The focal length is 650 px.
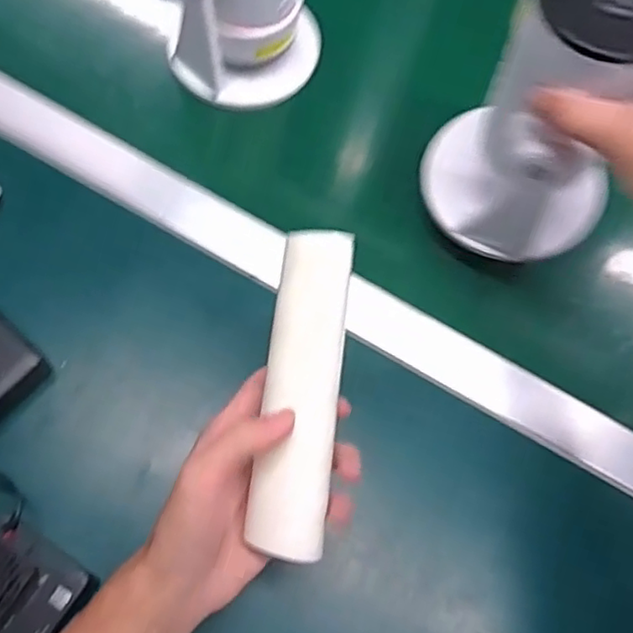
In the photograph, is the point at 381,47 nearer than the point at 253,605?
No

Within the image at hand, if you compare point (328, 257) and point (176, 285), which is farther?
point (176, 285)

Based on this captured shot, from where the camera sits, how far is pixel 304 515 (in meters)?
0.325

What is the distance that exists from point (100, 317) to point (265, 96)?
0.751 feet

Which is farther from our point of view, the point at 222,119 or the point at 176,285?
the point at 222,119

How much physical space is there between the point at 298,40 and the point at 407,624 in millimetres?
443

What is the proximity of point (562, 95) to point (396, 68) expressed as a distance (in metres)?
0.672

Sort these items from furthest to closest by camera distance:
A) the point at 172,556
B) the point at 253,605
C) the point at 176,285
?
the point at 176,285 > the point at 253,605 > the point at 172,556

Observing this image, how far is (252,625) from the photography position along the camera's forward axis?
382mm

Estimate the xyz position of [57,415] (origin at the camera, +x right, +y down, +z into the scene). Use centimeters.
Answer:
(-17.6, 6.8, 42.3)

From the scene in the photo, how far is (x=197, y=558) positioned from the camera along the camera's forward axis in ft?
1.032

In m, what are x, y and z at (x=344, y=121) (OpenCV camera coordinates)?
(0.037, -0.278, 0.980)

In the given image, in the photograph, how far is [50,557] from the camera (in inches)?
14.01

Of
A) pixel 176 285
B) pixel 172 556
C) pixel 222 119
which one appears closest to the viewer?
pixel 172 556

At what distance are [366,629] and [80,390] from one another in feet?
0.802

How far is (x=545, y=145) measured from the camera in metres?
0.384

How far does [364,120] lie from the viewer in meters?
1.039

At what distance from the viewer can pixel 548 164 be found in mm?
390

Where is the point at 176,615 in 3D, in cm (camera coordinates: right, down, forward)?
(-7.3, 15.6, 32.0)

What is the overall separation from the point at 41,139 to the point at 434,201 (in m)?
0.313

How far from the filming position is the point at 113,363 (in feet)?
1.464

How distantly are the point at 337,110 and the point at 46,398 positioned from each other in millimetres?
654

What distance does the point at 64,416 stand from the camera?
425 millimetres
